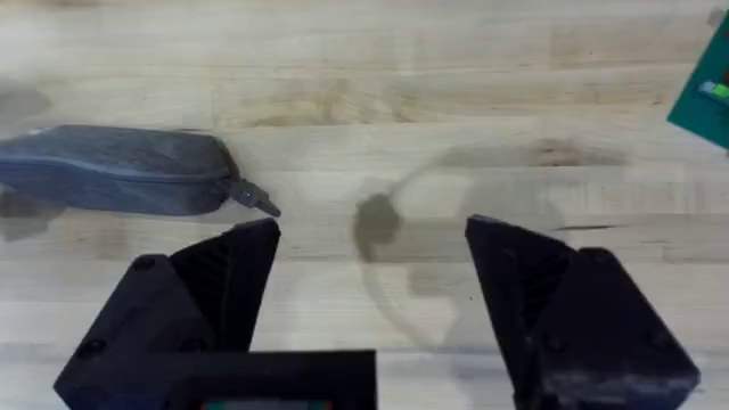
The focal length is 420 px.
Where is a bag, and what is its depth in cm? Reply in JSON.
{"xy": [115, 171], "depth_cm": 34.5}
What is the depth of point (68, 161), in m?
0.347
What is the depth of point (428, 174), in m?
0.406
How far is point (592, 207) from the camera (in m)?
0.389
